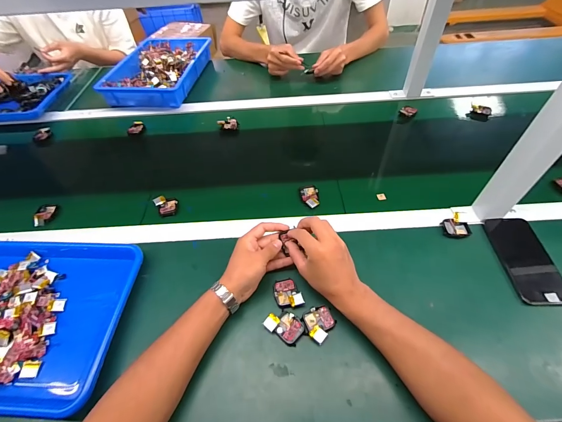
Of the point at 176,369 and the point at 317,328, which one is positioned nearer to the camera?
the point at 176,369

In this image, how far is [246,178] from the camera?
51.94 inches

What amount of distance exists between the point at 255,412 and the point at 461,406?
0.244 metres

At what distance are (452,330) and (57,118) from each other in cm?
104.2

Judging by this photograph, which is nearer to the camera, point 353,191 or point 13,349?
point 13,349

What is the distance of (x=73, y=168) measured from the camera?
189.8cm

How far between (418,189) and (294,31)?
2.498 ft

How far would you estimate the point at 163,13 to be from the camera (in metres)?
2.327

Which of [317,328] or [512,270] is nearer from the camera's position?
[317,328]

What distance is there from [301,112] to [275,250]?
3.062ft

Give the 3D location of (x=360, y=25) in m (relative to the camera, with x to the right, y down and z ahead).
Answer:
(0.296, -0.693, 1.084)

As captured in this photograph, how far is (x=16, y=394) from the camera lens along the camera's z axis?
0.390 m

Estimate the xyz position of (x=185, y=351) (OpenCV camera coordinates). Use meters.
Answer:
(-0.124, 0.182, 0.375)

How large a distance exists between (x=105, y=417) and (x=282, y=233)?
0.318 meters

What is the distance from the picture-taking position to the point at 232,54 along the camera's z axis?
982mm

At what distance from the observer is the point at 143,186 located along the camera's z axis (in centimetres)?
128.8

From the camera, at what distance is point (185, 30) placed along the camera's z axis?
2201 millimetres

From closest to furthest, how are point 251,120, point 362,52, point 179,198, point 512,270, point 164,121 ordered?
1. point 512,270
2. point 179,198
3. point 164,121
4. point 362,52
5. point 251,120

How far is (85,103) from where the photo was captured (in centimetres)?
91.7

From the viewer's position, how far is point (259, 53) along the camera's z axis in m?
0.958

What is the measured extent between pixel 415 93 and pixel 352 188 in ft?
1.248

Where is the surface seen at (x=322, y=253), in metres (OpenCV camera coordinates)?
(0.057, 0.059, 0.400)

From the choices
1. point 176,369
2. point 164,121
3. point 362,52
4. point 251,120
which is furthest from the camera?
point 251,120
